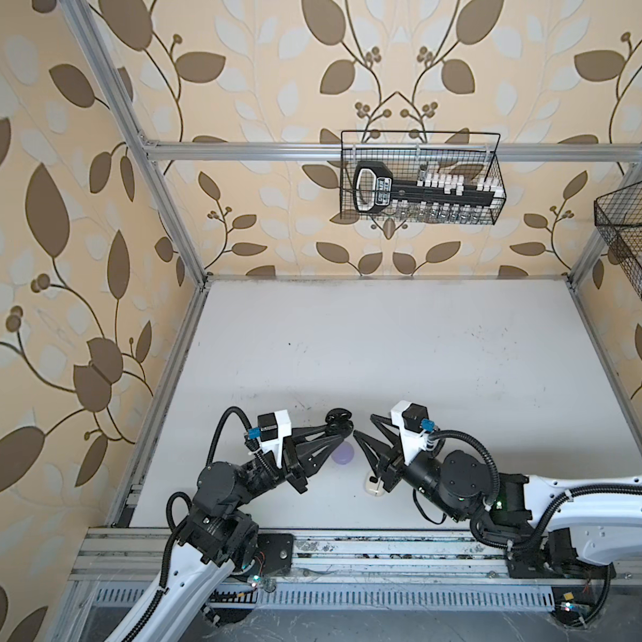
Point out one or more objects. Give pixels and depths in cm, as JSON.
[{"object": "aluminium base rail", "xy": [419, 557], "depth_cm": 76.1}, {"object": "black tool in basket", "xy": [374, 190], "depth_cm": 85.1}]
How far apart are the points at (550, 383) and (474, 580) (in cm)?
49.1
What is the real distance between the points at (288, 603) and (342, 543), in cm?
13.4
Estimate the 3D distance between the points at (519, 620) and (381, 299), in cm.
84.2
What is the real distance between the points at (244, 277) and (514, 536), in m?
1.02
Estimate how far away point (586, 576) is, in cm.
64.6
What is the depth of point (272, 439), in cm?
58.6
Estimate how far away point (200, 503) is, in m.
0.55
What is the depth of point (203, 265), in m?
1.24
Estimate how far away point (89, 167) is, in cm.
78.8
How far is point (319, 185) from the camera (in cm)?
101.9
